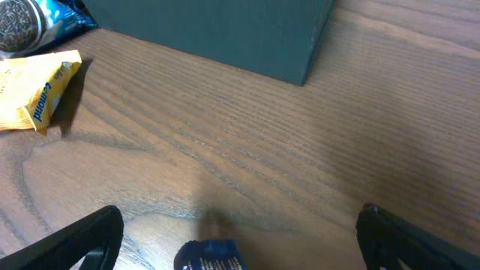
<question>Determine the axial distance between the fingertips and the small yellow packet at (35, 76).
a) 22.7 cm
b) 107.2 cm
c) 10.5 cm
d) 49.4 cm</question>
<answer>c</answer>
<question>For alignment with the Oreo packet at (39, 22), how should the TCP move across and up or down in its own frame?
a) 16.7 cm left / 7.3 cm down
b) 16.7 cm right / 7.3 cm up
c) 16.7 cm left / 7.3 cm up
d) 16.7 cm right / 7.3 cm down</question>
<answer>c</answer>
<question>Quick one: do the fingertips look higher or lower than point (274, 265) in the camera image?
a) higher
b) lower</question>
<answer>a</answer>
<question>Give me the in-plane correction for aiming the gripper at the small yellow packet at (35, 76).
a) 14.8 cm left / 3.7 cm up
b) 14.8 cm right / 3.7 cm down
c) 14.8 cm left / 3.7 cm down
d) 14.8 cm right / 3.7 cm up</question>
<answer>a</answer>
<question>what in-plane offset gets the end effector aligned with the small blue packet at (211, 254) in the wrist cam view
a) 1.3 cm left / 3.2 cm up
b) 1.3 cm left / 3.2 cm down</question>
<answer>b</answer>
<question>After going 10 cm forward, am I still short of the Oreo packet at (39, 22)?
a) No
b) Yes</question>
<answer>b</answer>
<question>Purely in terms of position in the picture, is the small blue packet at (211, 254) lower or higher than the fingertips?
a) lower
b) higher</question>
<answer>a</answer>
